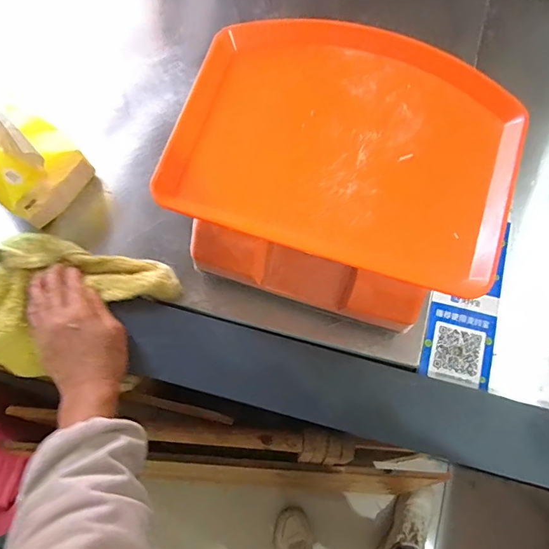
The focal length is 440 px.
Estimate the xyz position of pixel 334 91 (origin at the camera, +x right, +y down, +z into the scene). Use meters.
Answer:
(0.057, -0.172, 0.428)

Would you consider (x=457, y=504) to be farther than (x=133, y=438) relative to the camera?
Yes

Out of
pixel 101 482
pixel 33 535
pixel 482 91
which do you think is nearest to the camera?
pixel 33 535

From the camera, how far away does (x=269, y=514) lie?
108.3cm

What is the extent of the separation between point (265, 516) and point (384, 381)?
806mm

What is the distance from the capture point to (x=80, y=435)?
0.36 m

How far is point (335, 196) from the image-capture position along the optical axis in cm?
39.7

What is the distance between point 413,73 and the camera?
0.43 metres

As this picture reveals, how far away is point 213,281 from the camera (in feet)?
1.60

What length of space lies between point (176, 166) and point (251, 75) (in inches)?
4.53

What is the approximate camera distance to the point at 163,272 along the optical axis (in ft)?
1.59

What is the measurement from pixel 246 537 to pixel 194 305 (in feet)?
2.76

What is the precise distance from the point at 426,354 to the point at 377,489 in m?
0.75

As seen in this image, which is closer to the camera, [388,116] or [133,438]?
[133,438]

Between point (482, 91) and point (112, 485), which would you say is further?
point (482, 91)

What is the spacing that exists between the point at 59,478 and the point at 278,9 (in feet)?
1.93

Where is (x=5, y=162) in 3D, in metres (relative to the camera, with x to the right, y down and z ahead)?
(-0.273, -0.112, 0.470)

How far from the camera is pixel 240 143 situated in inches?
16.23

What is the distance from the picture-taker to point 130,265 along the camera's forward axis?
0.48 m

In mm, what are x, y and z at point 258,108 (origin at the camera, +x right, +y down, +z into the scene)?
(-14, -153, 423)

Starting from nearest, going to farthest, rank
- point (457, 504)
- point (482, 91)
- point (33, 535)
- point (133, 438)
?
point (33, 535) → point (133, 438) → point (482, 91) → point (457, 504)

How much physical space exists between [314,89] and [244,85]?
0.07m

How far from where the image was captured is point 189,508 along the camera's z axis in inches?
42.22
